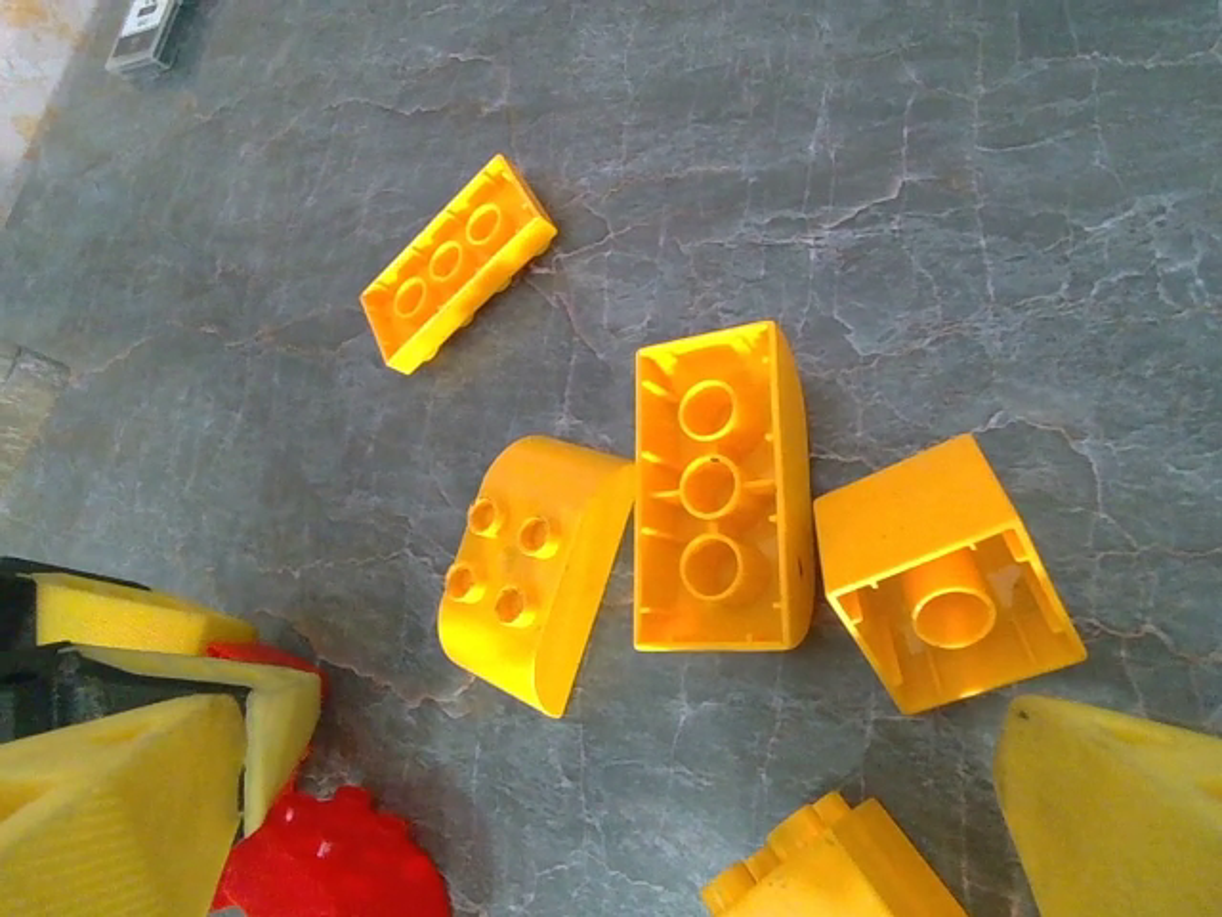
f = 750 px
[request] distance camera the square brick seen at <949, 570>
Options: 73 mm | 44 mm | 27 mm | 120 mm
[reply] 120 mm
[request] distance camera the oblong brick seen at <716, 488>
Options: 46 mm | 25 mm | 152 mm | 83 mm
[reply] 152 mm
[request] distance camera the rounded four-stud brick seen at <526, 574>
Options: 279 mm | 168 mm
[reply] 168 mm
[request] is the rounded four-stud brick seen at <526, 574> thinner than 77 mm across
Options: No | Yes
[reply] Yes
[request] Please tell me how long the rounded four-stud brick seen at <526, 574> is.
Options: 129 mm | 28 mm | 60 mm
[reply] 60 mm
